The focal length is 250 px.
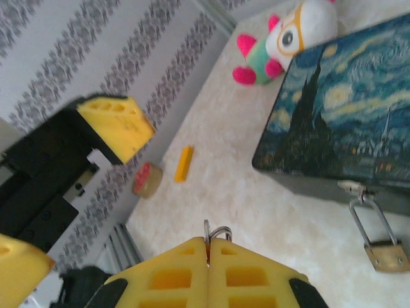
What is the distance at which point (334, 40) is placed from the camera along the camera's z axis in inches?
11.72

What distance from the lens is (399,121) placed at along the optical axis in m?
0.199

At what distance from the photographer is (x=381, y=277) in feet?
0.760

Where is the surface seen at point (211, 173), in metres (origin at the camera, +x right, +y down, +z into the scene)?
(0.013, 0.034, 0.517)

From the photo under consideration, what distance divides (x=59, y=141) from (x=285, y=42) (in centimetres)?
36.6

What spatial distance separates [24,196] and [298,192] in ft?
0.952

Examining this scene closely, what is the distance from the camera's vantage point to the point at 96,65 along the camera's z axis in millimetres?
672

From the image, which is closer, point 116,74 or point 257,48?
point 257,48

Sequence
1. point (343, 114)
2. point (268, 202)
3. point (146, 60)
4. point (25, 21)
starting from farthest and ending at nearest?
1. point (146, 60)
2. point (25, 21)
3. point (268, 202)
4. point (343, 114)

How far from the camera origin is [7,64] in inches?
22.82

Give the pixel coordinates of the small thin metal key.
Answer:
[215,233]

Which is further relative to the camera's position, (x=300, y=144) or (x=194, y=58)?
(x=194, y=58)

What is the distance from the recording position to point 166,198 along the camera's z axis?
2.012 ft

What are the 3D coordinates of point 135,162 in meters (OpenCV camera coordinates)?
(-0.214, 0.018, 0.769)

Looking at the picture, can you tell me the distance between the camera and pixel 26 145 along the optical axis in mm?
176

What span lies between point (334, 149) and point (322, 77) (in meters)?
0.101

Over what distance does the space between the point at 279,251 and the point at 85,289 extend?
0.324 meters

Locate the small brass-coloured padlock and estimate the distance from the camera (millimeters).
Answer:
[386, 255], 219 millimeters

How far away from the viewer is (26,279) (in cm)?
10.7
